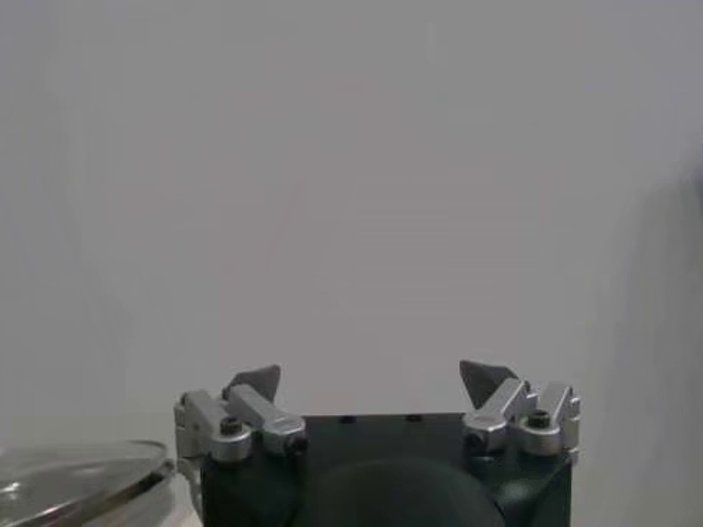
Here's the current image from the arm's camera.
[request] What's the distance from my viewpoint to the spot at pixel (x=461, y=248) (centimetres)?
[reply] Estimated at 60.7 cm.
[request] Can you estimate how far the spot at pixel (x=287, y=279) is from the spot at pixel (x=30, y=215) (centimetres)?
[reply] Around 32.2 cm.
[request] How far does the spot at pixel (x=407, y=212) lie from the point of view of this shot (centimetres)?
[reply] The spot at pixel (x=407, y=212) sits about 60.9 cm away.
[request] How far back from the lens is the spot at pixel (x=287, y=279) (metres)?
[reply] Close to 0.595 m.
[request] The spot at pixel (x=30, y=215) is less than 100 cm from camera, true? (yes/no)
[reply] Yes.
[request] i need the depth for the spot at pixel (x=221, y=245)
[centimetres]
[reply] 60.0 cm, roughly.
